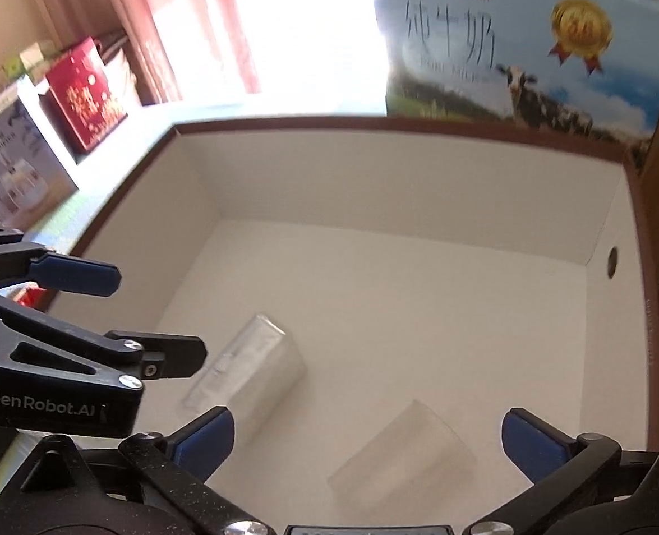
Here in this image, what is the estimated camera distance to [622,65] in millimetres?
215

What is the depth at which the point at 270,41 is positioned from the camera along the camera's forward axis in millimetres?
1376

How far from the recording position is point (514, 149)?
23.4cm

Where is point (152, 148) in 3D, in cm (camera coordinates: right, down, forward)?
(-14.3, -9.8, 31.0)

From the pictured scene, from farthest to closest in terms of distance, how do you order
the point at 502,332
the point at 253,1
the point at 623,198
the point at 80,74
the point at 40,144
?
the point at 253,1 → the point at 80,74 → the point at 40,144 → the point at 502,332 → the point at 623,198

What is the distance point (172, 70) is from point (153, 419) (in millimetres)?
1591

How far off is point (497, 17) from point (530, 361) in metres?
0.262

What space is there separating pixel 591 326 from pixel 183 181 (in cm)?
34.1

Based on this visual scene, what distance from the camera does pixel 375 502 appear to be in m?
0.220

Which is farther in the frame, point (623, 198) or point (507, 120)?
point (507, 120)

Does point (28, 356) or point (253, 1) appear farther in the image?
point (253, 1)

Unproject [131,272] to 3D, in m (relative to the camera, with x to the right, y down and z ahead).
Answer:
(-0.156, 0.001, 0.305)

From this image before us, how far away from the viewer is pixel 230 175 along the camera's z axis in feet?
1.150

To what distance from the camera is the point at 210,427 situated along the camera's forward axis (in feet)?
0.362

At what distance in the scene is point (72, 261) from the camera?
0.638 ft

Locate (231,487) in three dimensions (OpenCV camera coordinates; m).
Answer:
(-0.067, 0.142, 0.244)

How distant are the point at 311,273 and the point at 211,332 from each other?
0.094 m

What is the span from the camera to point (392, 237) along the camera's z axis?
34.3cm

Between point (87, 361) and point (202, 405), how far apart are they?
0.446ft

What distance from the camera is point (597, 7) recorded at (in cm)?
20.0

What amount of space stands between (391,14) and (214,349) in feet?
1.098

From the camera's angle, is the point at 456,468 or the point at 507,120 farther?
the point at 507,120

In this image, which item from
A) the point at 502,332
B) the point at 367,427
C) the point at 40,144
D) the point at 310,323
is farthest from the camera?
the point at 40,144
